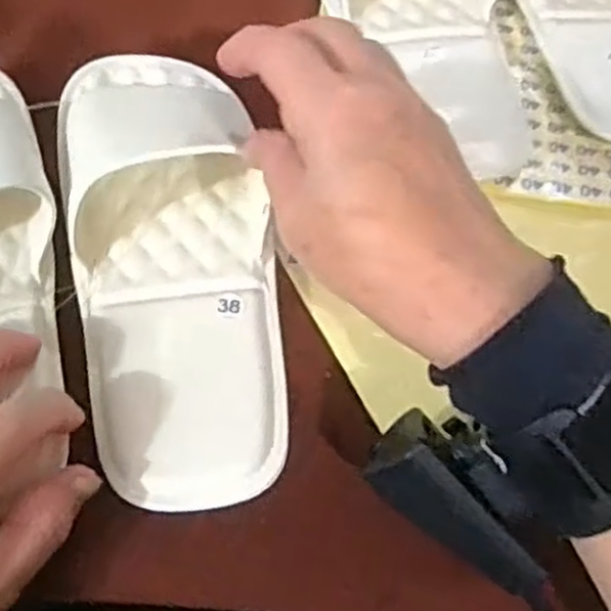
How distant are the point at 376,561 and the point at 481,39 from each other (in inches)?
11.36

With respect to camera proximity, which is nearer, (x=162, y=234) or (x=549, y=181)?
(x=162, y=234)

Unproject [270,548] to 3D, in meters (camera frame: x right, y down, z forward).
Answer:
(-0.015, 0.098, 0.320)

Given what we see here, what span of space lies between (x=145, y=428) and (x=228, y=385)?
3.8cm

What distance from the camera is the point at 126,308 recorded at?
0.339 metres

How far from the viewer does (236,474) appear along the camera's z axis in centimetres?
31.1

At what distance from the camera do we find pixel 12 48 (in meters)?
0.423

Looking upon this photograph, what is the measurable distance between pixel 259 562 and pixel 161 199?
17.3cm

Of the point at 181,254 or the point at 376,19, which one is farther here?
the point at 376,19

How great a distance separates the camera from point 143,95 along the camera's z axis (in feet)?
1.233

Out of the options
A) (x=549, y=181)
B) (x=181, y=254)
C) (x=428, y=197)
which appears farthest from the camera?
(x=549, y=181)

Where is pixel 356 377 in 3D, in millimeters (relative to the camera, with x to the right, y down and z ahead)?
(21, 31, 350)

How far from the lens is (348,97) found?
260mm

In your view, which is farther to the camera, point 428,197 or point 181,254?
point 181,254

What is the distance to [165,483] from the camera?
30.6cm

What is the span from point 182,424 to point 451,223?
5.27 inches

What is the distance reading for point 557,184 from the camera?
0.419 m

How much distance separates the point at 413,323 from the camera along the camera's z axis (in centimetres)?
26.1

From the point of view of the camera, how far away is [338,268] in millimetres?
266

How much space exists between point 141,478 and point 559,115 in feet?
0.963

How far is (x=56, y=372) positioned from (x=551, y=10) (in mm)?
345

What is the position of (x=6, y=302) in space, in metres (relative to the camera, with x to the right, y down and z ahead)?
(-0.135, -0.001, 0.337)

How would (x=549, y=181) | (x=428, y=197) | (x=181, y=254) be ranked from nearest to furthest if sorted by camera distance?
(x=428, y=197) < (x=181, y=254) < (x=549, y=181)
